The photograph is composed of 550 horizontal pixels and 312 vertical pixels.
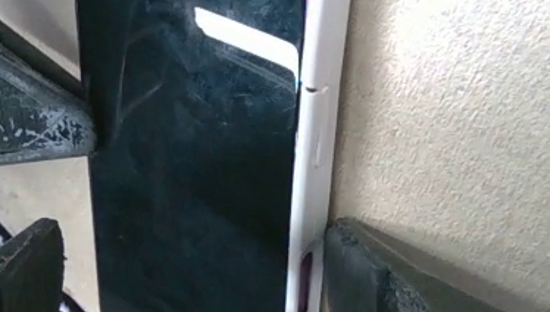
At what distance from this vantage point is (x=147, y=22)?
149 millimetres

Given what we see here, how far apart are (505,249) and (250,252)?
0.182ft

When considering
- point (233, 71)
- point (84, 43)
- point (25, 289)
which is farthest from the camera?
point (84, 43)

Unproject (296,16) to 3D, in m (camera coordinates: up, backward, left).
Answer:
(0.027, -0.125, -0.004)

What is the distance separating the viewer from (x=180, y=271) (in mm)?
171

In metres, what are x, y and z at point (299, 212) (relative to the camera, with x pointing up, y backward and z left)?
(-0.012, -0.140, -0.005)

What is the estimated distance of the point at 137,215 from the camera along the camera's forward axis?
0.574ft

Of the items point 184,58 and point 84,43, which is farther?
point 84,43

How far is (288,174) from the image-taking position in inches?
5.43

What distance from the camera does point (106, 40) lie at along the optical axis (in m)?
0.160

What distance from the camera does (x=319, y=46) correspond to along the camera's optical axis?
0.415ft

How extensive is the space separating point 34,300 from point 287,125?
0.061 metres

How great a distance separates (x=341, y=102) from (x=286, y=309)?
50mm

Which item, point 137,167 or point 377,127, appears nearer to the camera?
point 377,127

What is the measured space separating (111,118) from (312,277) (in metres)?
0.068

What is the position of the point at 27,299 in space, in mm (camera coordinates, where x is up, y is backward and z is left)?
(-26, -111, 45)

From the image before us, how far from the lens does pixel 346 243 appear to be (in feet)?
0.428

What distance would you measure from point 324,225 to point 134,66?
0.060m

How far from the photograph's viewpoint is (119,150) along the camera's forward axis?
0.562 feet

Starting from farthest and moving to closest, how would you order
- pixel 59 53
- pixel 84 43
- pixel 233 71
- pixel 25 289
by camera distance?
1. pixel 59 53
2. pixel 84 43
3. pixel 233 71
4. pixel 25 289

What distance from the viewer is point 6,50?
15.6 centimetres

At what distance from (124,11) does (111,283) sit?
86 mm
